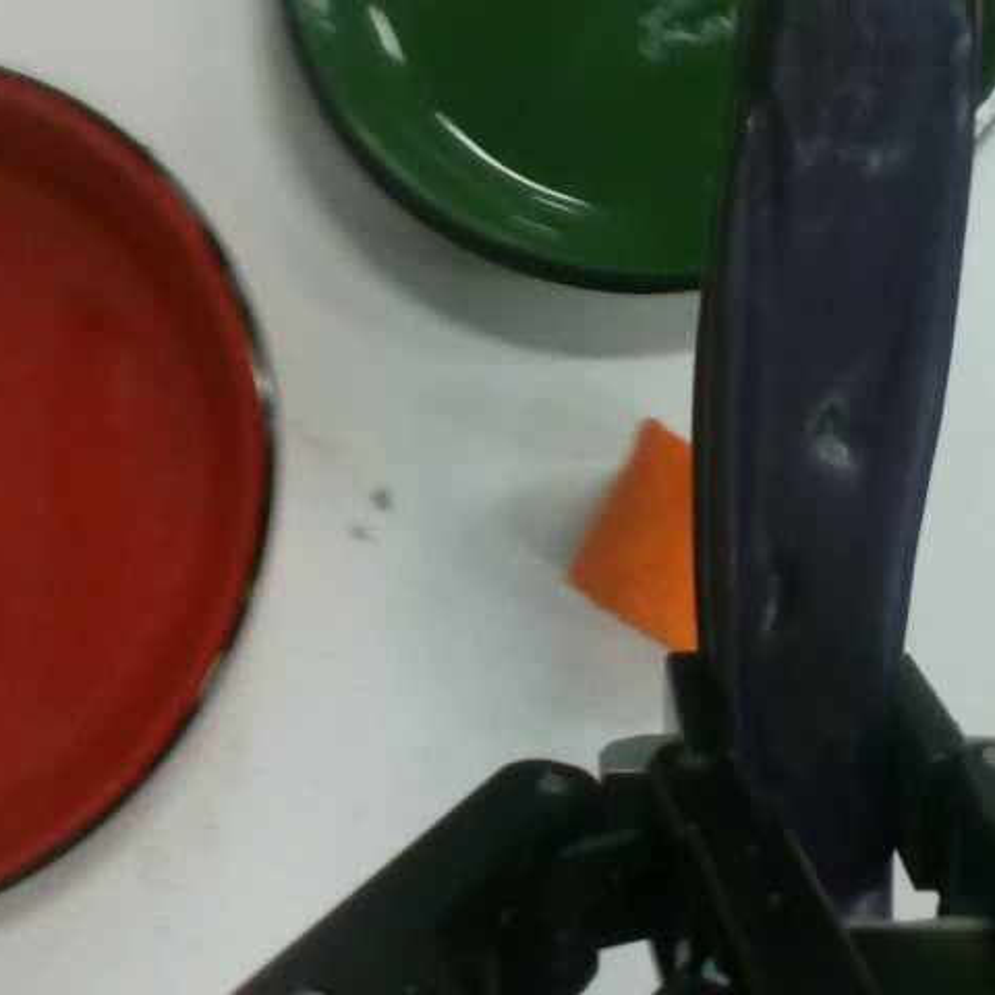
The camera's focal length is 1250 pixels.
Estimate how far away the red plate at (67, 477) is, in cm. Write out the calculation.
Real size ≈ 19.1 cm
Edges: (96, 117), (96, 823)
Size in pixels = 823 - 117 = 706 px
Depth = focal length · real size / size in pixels = 1250 · 19.1 / 706 = 33.8 cm
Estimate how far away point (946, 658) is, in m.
0.36
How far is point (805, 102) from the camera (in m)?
0.15
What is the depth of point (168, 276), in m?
0.35
